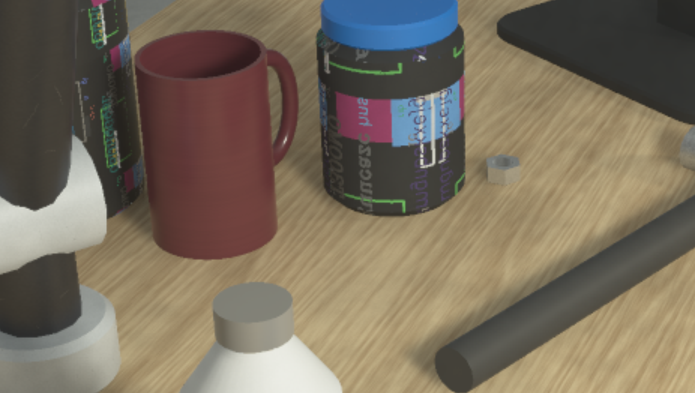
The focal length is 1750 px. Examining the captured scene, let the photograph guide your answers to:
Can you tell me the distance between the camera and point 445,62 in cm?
96.9

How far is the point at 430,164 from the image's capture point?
98.9 cm

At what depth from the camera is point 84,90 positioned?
3.183 feet

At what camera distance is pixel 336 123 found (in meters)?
0.988

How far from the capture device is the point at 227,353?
65.2 centimetres

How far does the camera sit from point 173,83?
0.923m

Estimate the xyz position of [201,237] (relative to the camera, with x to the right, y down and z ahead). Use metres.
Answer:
(-0.080, 0.023, 0.963)

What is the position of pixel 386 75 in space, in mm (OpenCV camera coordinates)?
(21, -66, 959)

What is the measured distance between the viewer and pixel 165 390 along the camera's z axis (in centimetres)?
85.3

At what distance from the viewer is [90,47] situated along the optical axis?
0.962 metres

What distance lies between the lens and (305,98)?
1.160 meters
